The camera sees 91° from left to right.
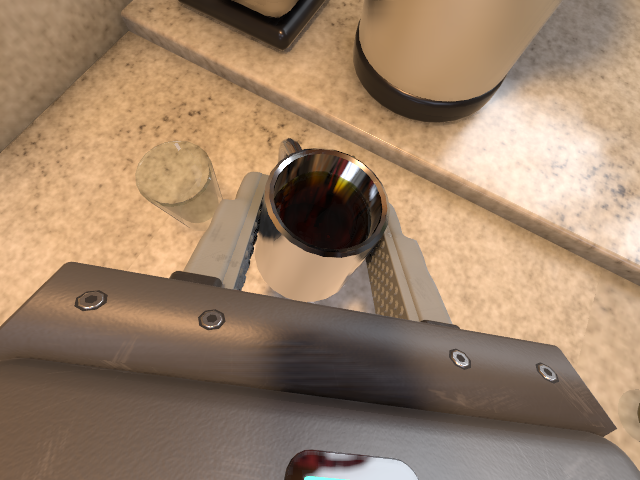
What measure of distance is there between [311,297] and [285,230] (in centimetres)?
5.0

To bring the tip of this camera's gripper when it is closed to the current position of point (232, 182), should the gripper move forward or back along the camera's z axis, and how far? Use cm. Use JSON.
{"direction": "forward", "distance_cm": 10.7}

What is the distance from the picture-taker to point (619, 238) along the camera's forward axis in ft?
0.795

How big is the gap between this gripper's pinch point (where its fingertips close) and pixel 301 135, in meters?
0.146

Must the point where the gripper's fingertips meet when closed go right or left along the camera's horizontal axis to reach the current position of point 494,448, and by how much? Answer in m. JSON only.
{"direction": "right", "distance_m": 0.029}

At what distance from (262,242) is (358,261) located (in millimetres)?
40

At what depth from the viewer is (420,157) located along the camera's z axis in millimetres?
255

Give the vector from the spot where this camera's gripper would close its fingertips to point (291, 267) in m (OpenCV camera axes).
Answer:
(-0.010, 0.027, -0.030)

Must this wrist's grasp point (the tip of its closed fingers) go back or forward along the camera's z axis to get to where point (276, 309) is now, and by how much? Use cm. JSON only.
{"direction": "back", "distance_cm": 8.8}

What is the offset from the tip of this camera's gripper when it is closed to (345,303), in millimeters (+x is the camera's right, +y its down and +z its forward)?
(20, 64, 82)

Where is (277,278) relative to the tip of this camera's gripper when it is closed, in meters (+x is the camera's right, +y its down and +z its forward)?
(-0.017, 0.034, -0.014)

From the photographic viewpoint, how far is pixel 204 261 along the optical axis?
0.087 m

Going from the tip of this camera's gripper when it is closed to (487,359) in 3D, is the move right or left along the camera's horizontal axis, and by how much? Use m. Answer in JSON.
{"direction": "right", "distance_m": 0.037}

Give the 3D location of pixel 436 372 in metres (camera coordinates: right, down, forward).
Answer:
(0.023, 0.026, 0.061)

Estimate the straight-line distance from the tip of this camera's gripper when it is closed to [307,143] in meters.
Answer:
0.140

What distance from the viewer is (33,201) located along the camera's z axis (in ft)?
0.804

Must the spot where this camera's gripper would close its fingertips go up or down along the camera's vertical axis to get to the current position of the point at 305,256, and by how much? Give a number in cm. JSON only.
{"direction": "down", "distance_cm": 2.3}

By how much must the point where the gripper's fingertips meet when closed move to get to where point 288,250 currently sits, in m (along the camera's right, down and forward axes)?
(-0.010, 0.021, -0.040)

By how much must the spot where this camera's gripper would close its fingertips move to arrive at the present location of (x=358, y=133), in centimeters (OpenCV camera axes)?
(3.3, -7.2, 11.1)
